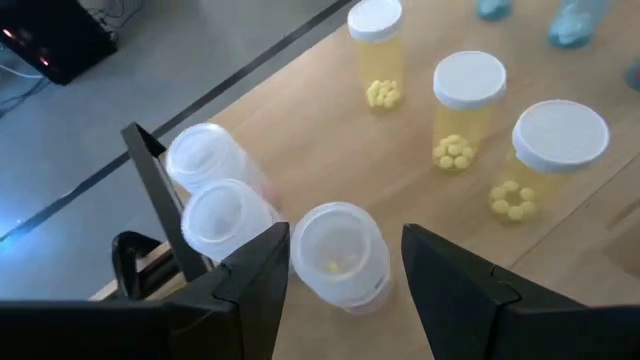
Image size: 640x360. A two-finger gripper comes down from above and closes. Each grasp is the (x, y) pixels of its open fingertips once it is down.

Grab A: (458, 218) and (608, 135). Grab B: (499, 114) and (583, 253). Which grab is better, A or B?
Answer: A

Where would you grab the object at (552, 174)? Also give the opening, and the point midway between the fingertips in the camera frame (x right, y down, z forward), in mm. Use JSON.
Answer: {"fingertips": [[472, 195], [602, 161]], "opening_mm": 51, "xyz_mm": [87, -1, 131]}

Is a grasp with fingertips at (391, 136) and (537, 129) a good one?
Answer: No

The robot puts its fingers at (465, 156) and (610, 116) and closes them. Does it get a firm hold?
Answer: No

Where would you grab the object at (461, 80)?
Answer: [[415, 129], [505, 112]]

